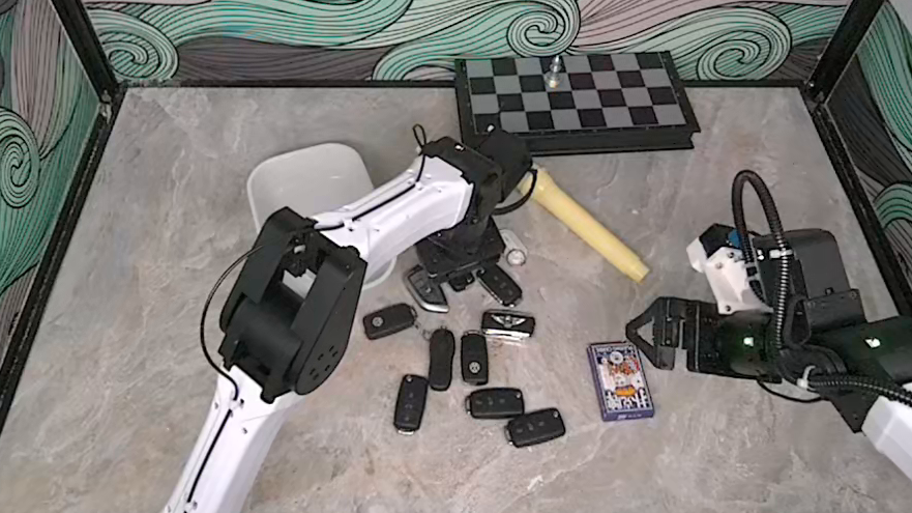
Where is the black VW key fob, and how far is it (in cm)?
(399, 317), 95.9 cm
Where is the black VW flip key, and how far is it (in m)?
(476, 354), 0.925 m
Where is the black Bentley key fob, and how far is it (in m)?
(497, 322), 0.952 m
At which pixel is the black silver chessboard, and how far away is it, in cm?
(530, 104), 116.4 cm
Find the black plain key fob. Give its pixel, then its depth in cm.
(442, 341), 93.6 cm
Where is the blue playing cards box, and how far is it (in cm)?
(617, 367), 90.3 cm
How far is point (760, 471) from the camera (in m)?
0.85
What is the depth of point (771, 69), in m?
1.27
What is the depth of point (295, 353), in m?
0.58
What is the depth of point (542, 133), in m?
1.12
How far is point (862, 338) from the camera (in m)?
0.55
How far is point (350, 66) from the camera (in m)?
1.24
